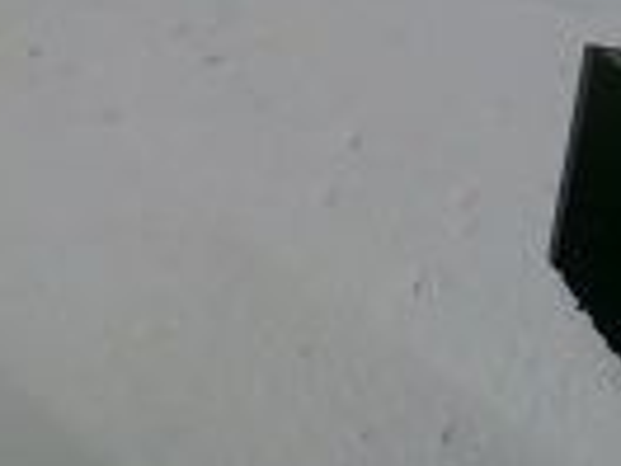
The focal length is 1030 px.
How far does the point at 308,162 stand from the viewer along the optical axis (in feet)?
0.753

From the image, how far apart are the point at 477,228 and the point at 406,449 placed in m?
0.056

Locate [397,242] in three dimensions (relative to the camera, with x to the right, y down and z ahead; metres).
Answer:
(0.017, 0.002, 0.216)

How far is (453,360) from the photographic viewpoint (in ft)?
0.650

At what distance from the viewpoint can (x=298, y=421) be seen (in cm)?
18.5

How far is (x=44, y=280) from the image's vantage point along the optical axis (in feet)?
0.653

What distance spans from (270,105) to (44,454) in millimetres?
102

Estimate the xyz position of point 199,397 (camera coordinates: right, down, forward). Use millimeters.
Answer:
(-20, 29, 185)

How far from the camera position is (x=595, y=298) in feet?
0.384

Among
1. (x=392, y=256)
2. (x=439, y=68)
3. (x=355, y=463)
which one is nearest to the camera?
(x=355, y=463)

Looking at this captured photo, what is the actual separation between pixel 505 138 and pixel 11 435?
0.423ft

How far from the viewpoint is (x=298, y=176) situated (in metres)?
0.226

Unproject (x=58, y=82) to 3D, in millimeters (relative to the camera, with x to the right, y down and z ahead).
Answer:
(-61, -36, 239)

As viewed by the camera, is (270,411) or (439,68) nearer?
(270,411)

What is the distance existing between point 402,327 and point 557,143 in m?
0.067

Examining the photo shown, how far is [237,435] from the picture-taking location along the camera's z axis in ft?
0.595

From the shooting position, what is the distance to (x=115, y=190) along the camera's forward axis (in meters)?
0.217

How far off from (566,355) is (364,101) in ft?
0.252

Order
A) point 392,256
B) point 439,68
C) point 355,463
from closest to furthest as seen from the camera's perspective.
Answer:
point 355,463 < point 392,256 < point 439,68

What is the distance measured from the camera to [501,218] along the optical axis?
22.4 centimetres

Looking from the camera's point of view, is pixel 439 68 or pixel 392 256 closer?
pixel 392 256

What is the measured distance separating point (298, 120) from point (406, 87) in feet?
0.096
